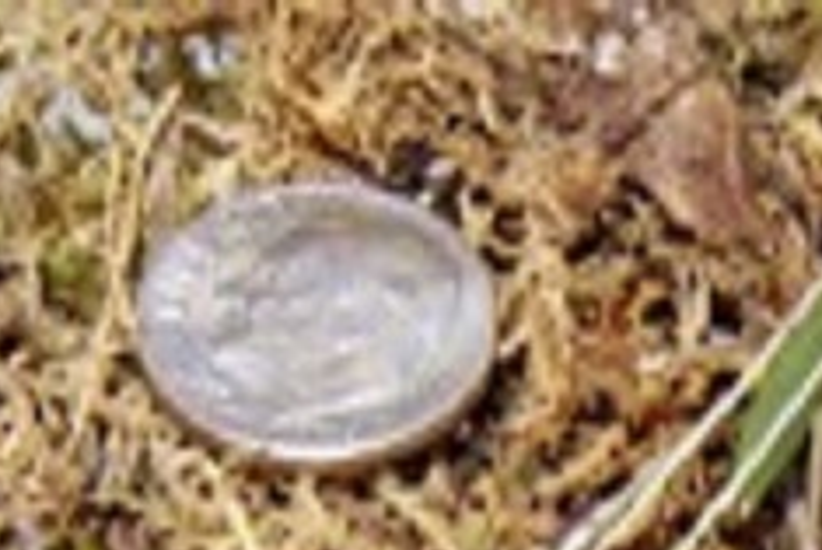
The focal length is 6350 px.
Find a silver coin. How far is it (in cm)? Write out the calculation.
Location: (316, 324)
Edges: (138, 310), (494, 334)
Size in pixels = √((494 - 138)² + (334 - 310)²) = 357 px
Actual size ≈ 1.8 cm
Depth = focal length · actual size / size in pixels = 6350 · 1.8 / 357 = 32.0 cm
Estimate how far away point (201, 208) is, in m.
0.320
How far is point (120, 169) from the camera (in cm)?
32.0
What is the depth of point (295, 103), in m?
0.320
